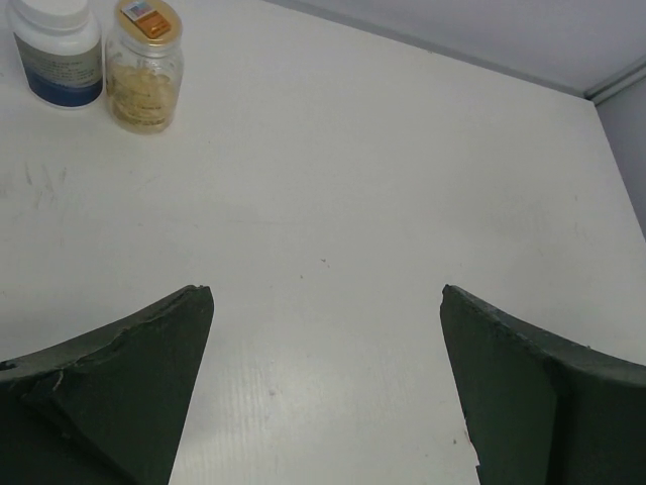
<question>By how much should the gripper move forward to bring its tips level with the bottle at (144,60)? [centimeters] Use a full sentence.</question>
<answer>To be level with the bottle at (144,60), the gripper must still advance 16.7 cm.</answer>
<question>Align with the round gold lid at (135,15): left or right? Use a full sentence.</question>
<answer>To reach the round gold lid at (135,15), the hand has to go left.</answer>
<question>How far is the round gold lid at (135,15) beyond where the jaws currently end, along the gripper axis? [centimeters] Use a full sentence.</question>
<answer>Looking down the gripper's axis, the fingertips are behind the round gold lid at (135,15) by 17.6 cm.</answer>
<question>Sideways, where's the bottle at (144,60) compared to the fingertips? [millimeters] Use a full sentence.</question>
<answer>To line the gripper up with the bottle at (144,60), it needs to move 116 mm left.</answer>
